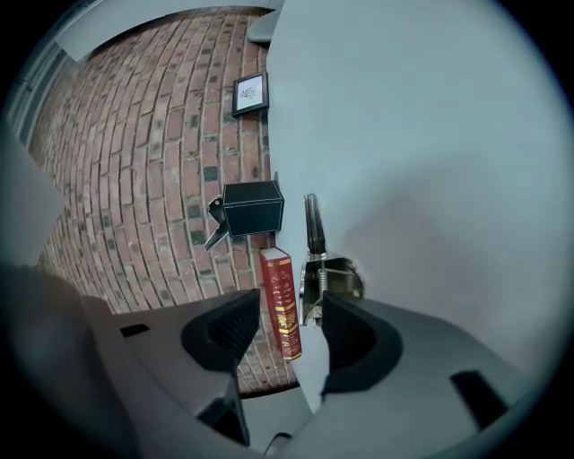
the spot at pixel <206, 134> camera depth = 30.2 centimetres
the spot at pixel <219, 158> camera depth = 32.6 centimetres
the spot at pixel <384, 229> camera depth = 7.5 centimetres
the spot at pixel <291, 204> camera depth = 22.7 centimetres
